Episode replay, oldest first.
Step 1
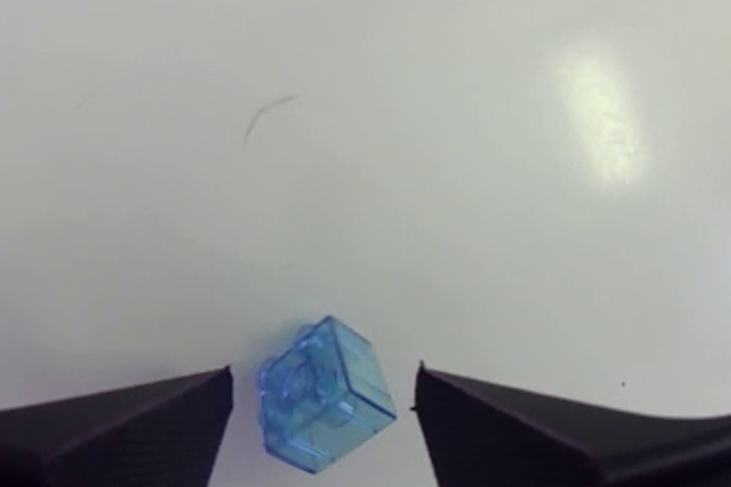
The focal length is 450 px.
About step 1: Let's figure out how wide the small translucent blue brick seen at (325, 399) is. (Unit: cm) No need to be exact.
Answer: 4 cm.
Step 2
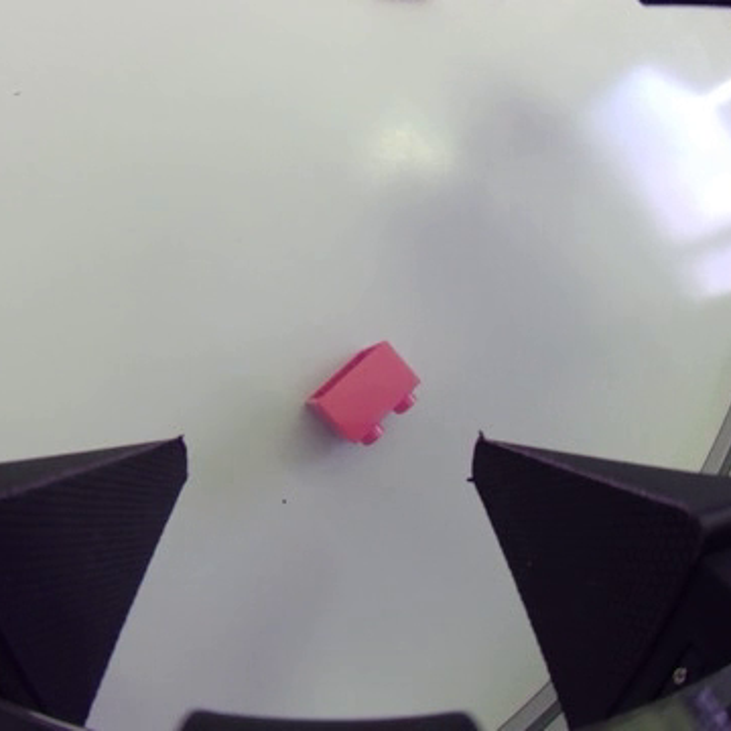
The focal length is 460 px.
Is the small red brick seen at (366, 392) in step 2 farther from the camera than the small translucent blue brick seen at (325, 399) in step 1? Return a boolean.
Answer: True
